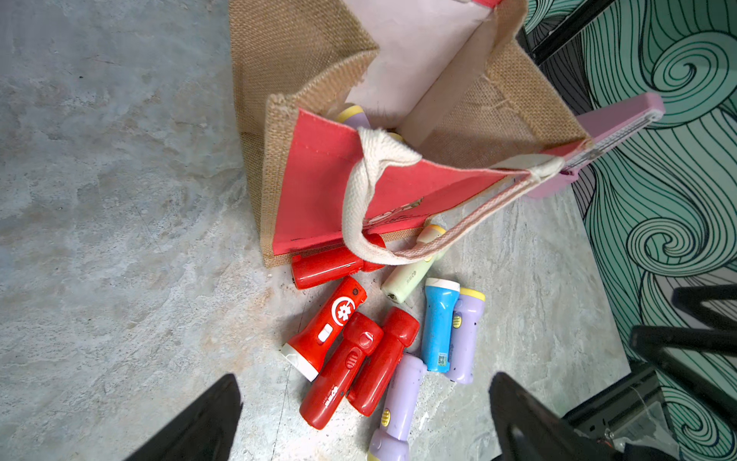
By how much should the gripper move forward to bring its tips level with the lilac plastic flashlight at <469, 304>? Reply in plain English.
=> About 0.225 m along the axis.
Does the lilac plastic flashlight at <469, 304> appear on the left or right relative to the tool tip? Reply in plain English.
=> Right, no doubt.
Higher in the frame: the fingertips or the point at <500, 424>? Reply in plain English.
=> The fingertips are higher in the frame.
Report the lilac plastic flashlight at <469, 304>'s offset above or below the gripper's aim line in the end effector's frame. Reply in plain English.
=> Go 0.162 m down.
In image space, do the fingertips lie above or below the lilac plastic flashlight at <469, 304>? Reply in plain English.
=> In the image, the fingertips are below the lilac plastic flashlight at <469, 304>.
